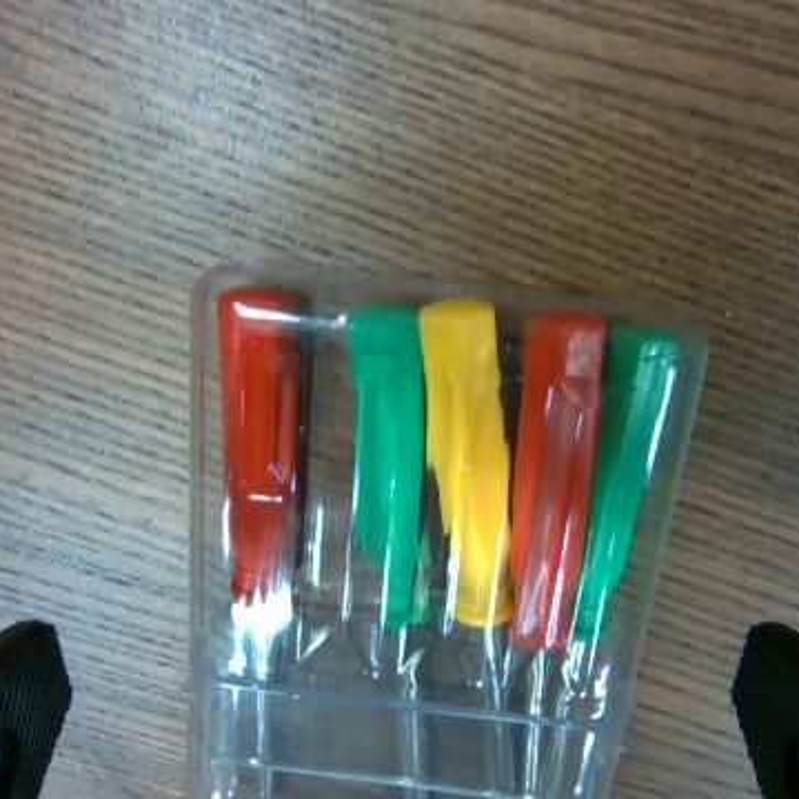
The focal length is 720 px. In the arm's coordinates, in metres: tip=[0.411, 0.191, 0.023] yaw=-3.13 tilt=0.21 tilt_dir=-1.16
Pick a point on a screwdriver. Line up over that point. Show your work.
Screwdriver: pixel (467, 447)
Going straight down, the gripper lands at: (413, 567)
Gap right in the image ≈ 0.007 m
Gap up in the image ≈ 0.023 m
Image right, in the arm's axes = (cos(yaw), sin(yaw)) = (cos(-3.13), sin(-3.13)) = (-1.000, -0.012)
Image up, in the arm's axes = (-sin(yaw), cos(yaw)) = (0.012, -1.000)
Move = gap right × image right + gap up × image up = 0.007 × (-1.000, -0.012) + 0.023 × (0.012, -1.000) = (-0.007, -0.023) m
Target = tip + move = (0.411, 0.191) + (-0.007, -0.023) = (0.404, 0.168) m
Distance to move = √((-0.007)² + (-0.023)²) = 0.024 m
Lined up before the move (within 0.02 m)? 0.024 ≥ 0.02, so no
